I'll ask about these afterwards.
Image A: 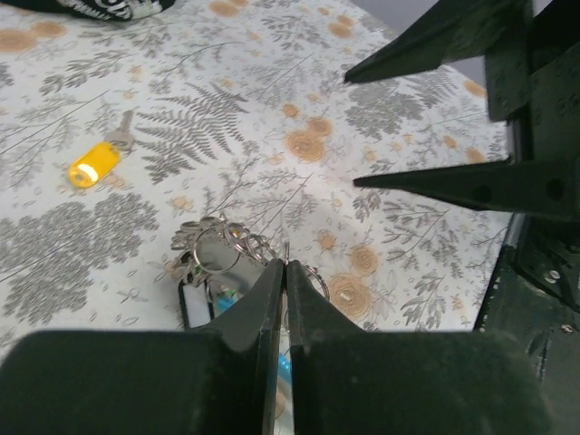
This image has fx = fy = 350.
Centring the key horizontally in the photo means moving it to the right.
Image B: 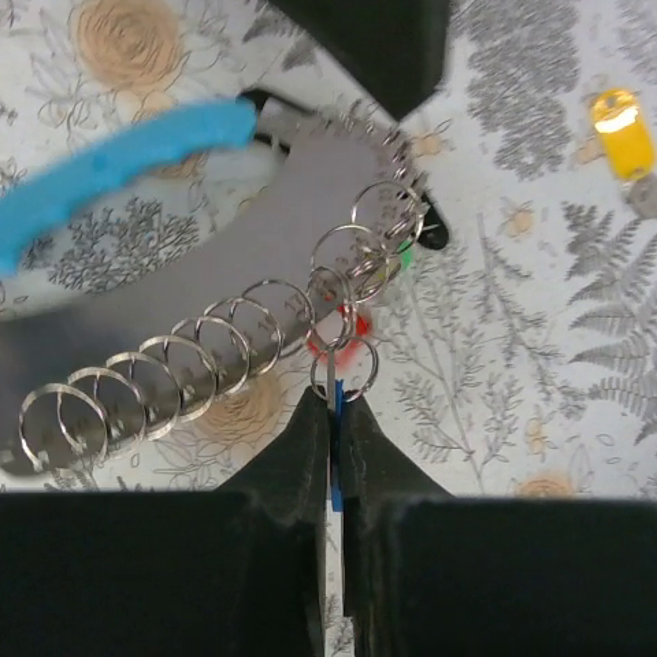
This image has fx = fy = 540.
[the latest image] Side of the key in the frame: right.
